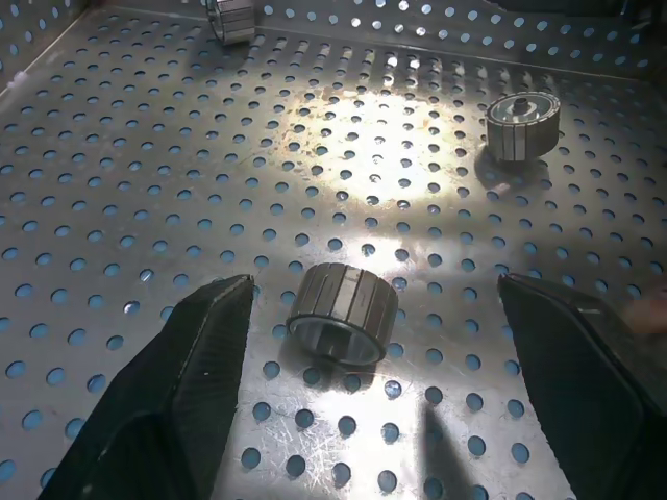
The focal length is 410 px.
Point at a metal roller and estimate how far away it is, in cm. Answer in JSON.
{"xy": [341, 318], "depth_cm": 12.6}
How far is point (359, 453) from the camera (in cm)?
13.2
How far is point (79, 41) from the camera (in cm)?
25.3
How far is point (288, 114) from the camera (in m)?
0.227
